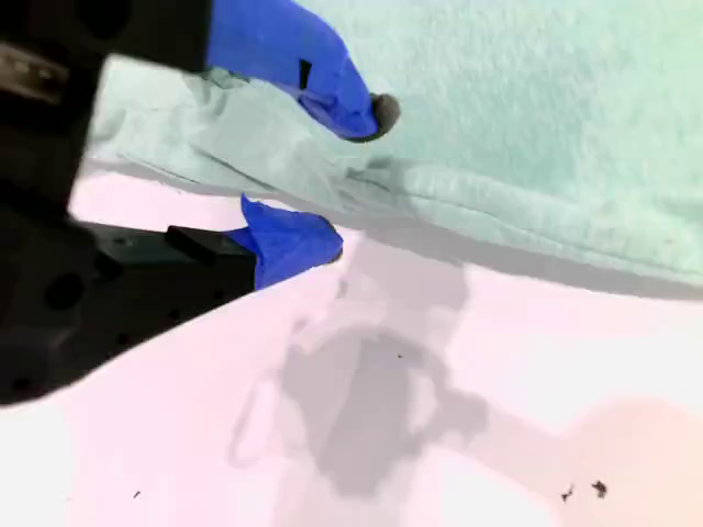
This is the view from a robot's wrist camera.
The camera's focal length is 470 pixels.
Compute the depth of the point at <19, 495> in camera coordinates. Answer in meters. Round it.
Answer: 0.25 meters.
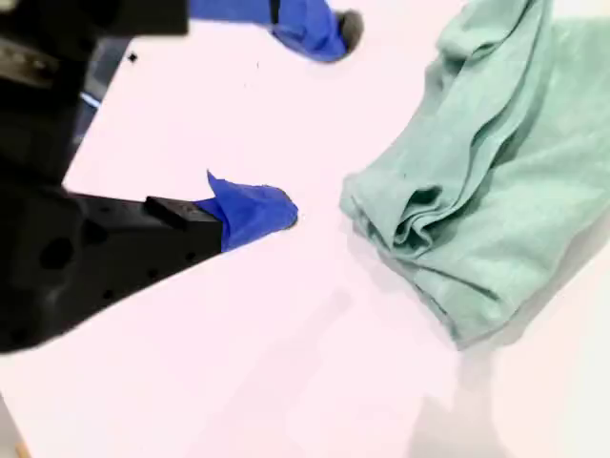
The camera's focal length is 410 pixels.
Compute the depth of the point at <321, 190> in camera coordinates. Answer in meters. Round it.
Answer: 0.31 meters.
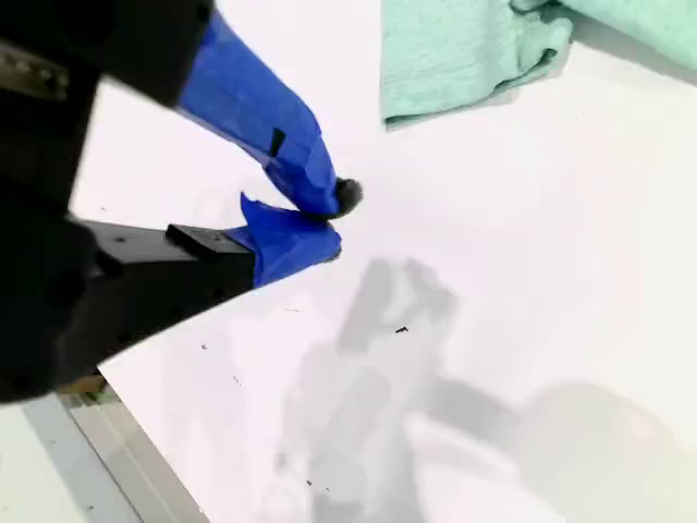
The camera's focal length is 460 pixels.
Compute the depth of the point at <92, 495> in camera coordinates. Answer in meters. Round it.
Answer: 0.26 meters.
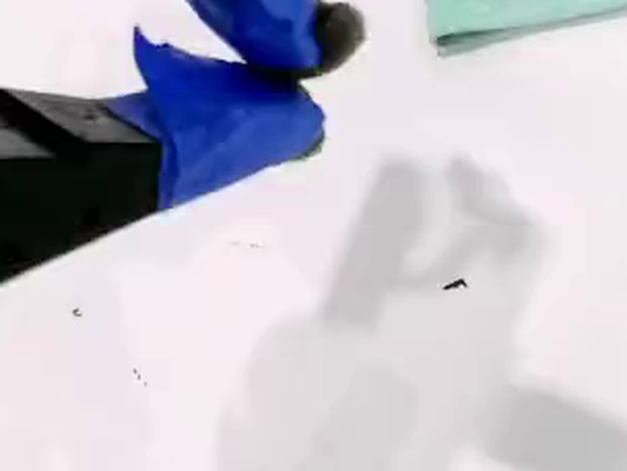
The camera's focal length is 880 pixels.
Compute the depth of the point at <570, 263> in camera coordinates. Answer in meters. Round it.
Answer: 0.16 meters.
